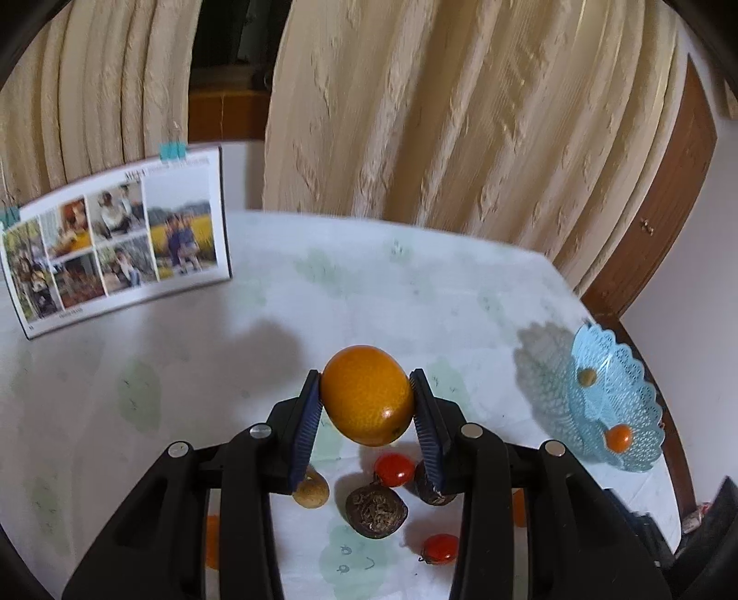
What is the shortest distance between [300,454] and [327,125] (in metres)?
0.57

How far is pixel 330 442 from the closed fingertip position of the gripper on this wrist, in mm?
101

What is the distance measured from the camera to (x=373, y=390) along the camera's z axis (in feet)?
0.32

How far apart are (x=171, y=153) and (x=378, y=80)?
371 mm

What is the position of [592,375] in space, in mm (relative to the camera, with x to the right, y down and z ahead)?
(296, 92, 275)

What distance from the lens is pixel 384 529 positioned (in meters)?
0.14

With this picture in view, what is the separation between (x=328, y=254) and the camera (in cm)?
35.4

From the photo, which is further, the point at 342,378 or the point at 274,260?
the point at 274,260

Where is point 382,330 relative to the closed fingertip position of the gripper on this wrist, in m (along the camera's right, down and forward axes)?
(0.016, -0.009, 0.158)

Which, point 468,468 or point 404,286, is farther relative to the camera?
point 404,286

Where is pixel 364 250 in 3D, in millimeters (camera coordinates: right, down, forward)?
(-3, -72, 375)

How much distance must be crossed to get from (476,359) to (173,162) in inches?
14.56

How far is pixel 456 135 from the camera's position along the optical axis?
1.517 ft

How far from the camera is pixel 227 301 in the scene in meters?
0.27

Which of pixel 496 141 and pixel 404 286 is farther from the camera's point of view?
pixel 496 141

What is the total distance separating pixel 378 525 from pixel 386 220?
26.13 inches

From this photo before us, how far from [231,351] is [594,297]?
1916mm

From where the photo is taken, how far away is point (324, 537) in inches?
5.67

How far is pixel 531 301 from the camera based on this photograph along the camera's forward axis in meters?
0.40

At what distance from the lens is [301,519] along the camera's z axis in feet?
0.49

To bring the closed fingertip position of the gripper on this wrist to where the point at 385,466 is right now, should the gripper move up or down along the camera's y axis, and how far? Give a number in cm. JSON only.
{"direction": "down", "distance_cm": 7.7}

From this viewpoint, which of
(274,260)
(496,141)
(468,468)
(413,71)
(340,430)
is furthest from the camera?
(496,141)

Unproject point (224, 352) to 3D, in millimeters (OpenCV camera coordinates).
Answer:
(-126, 42, 228)

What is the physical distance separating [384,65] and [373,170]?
206 mm

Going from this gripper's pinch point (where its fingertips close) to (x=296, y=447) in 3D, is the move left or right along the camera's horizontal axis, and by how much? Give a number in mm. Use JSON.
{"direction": "left", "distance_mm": 19}

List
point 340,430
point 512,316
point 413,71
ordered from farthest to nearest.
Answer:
1. point 413,71
2. point 512,316
3. point 340,430

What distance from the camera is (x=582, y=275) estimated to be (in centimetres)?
84.4
